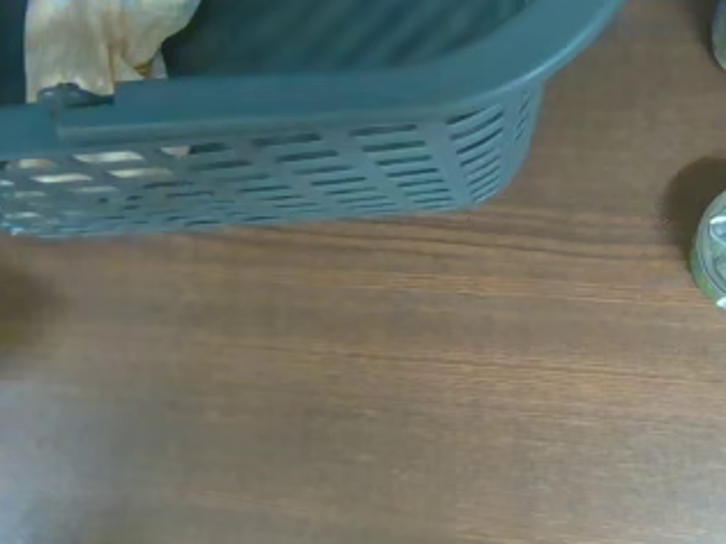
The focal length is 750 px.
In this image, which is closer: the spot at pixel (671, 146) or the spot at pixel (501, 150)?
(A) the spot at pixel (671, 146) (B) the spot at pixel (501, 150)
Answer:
B
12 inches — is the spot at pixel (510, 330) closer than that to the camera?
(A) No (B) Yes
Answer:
A
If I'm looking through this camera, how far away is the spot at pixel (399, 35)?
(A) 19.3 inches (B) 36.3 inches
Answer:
A
